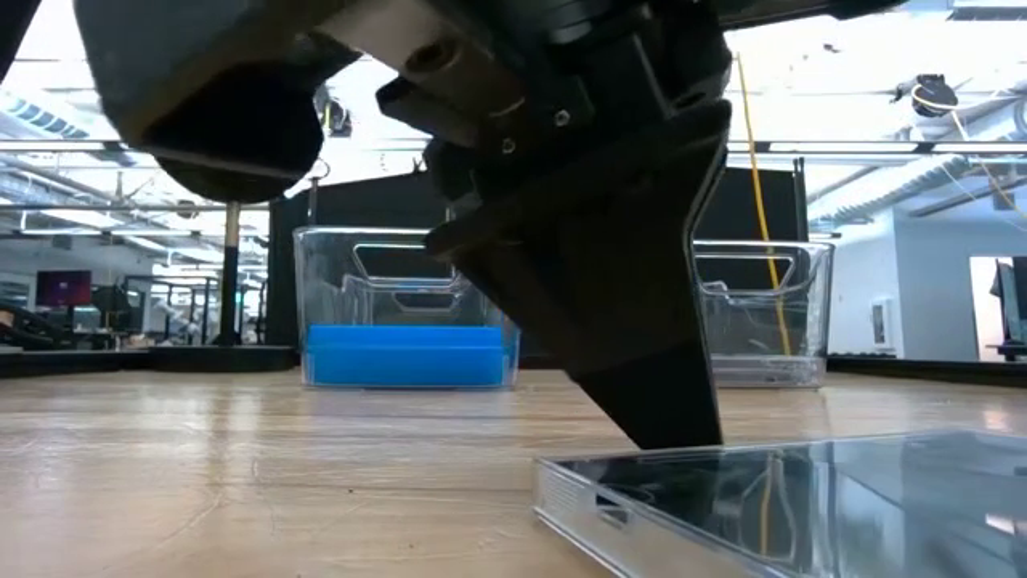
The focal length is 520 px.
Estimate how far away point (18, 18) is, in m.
0.313
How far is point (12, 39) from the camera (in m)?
0.318
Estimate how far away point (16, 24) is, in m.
0.315
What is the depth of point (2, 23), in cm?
31.0
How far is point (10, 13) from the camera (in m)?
0.309
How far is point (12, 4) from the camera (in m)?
0.306
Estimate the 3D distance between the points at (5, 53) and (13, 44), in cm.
0.8
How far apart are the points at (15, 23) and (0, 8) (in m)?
0.009
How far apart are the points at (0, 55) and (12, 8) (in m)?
0.032
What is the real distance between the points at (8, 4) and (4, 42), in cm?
2.5
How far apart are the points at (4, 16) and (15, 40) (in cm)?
1.5
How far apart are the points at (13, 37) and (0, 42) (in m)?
0.007
